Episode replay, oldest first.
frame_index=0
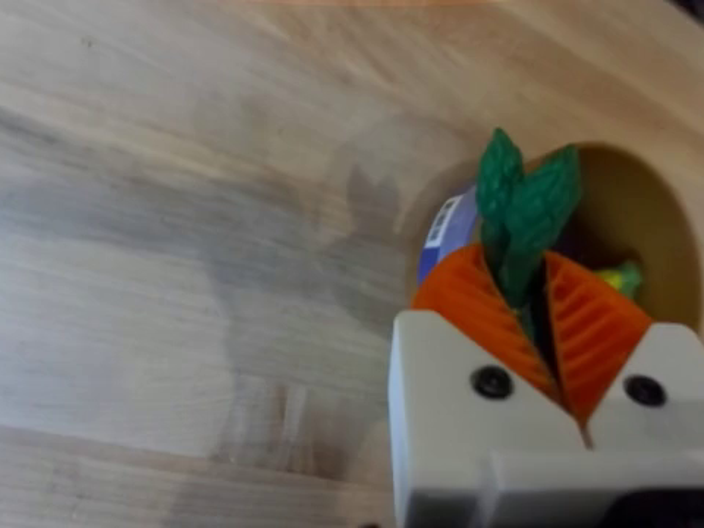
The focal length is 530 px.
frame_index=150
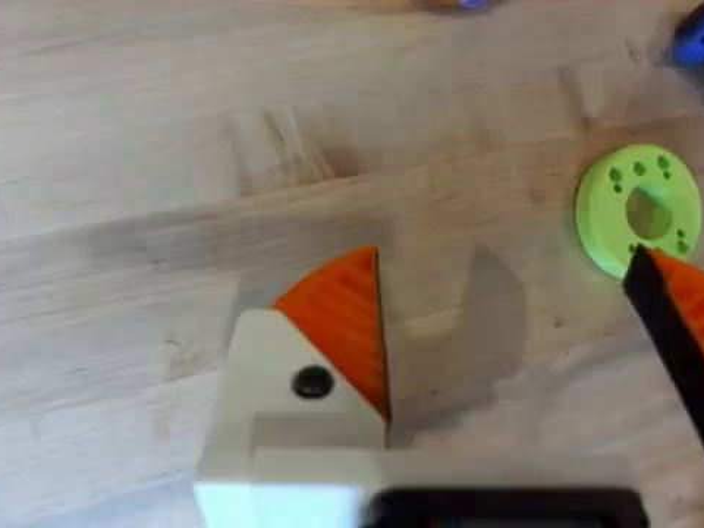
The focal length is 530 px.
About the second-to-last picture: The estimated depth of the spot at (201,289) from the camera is 28.1 cm.
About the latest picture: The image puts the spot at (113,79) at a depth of 16.8 cm.
